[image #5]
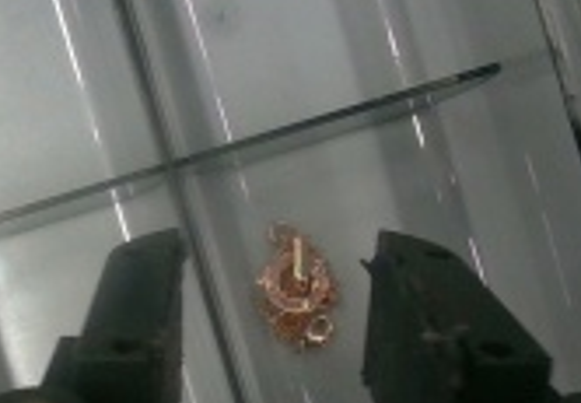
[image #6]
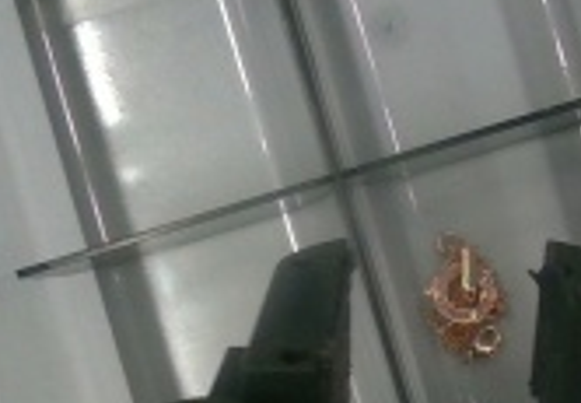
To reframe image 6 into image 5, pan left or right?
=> right
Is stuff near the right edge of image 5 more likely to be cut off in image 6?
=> yes
